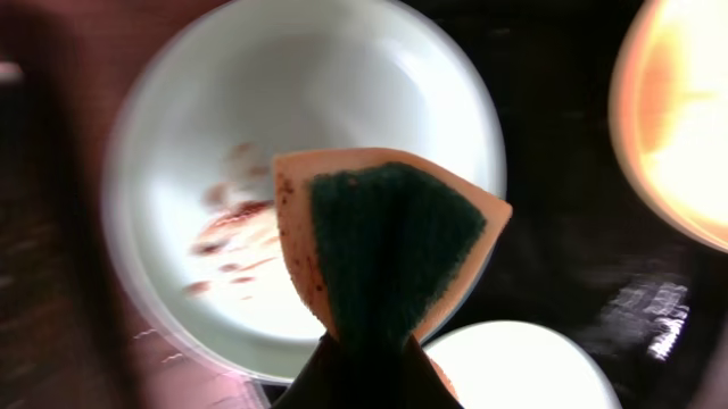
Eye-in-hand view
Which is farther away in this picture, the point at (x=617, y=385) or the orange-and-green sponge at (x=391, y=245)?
The point at (x=617, y=385).
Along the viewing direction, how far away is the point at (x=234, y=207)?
199 mm.
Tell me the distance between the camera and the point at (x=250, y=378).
209 mm.
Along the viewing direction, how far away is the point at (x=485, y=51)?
222 mm.
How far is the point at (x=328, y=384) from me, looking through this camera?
62 mm.
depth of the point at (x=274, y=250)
205 mm.
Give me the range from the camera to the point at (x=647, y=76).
245 mm.
